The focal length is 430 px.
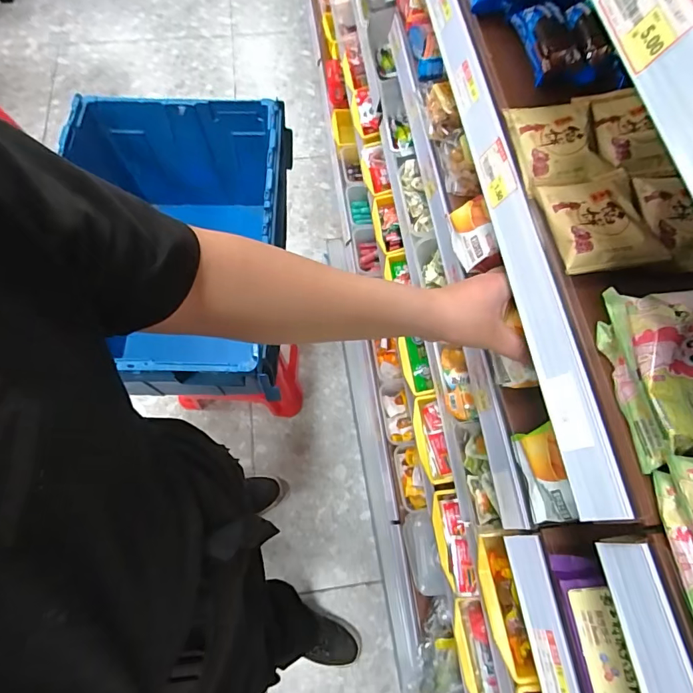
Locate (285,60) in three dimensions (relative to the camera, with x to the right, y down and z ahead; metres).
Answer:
(-0.306, -1.439, 2.167)

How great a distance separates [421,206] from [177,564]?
716 mm

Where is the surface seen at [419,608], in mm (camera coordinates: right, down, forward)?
(178, 642, 1056)

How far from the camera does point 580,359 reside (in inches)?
14.90

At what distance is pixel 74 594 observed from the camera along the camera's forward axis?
0.705 feet

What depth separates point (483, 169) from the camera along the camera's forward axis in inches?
19.19

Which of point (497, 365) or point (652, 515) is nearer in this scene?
point (652, 515)

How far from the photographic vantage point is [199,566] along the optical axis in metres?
0.337

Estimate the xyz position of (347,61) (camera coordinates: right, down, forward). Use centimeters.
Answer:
(0.3, -90.4, 136.8)

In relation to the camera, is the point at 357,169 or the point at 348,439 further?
the point at 357,169

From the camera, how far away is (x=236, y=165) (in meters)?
1.024

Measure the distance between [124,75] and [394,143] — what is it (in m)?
1.943

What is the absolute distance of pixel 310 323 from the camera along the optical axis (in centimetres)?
40.2

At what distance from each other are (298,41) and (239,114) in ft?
5.688

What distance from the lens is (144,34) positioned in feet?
7.293

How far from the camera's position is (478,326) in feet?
1.439

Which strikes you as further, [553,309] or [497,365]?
[497,365]

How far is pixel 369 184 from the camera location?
117.1 cm

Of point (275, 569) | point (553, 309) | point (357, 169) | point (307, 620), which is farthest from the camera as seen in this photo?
point (357, 169)

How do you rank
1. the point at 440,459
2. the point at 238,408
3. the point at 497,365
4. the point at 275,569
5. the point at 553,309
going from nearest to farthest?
the point at 553,309, the point at 497,365, the point at 440,459, the point at 275,569, the point at 238,408

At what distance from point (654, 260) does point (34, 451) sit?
0.474 metres

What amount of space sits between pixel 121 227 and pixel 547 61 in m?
0.477

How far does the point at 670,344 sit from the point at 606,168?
0.700 feet
